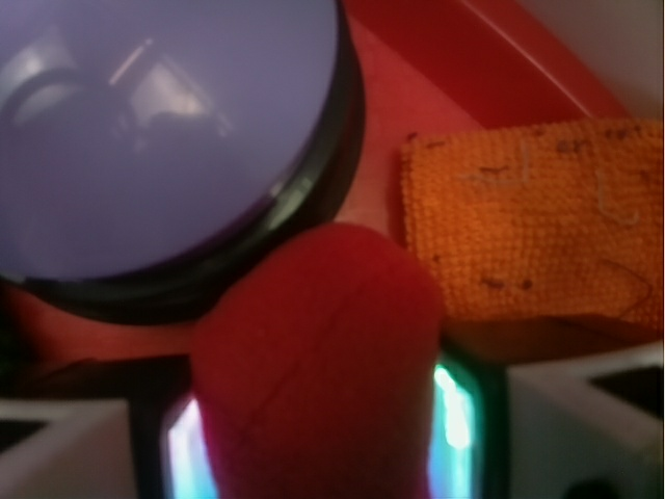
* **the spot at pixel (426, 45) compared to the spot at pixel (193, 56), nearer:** the spot at pixel (193, 56)
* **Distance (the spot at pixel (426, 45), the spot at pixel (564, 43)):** 2.9 centimeters
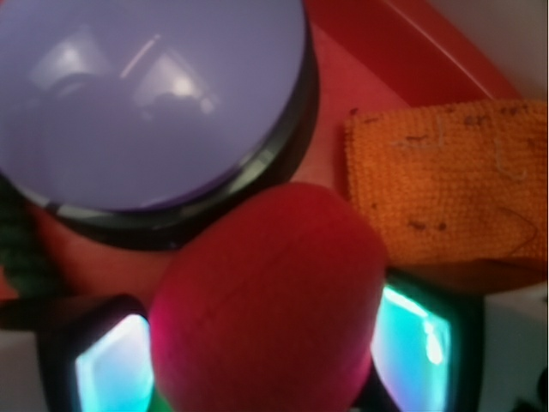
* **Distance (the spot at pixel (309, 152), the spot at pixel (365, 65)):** 3.3 centimeters
